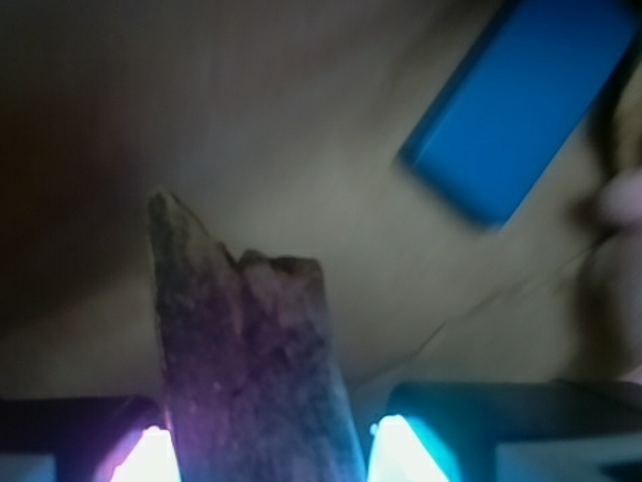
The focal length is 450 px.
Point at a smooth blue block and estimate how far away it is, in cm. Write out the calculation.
Position in the image: (530, 78)
Edge pixels: (471, 50), (575, 126)
Span in pixels = sqrt((575 - 471)^2 + (126 - 50)^2) = 129 px
Actual span ≈ 3.0 cm
Distance = focal length * actual span / span in pixels = 450 * 3.0 / 129 = 10.5 cm
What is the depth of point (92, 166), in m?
0.097
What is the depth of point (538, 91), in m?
0.099
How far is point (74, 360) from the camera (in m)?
0.105
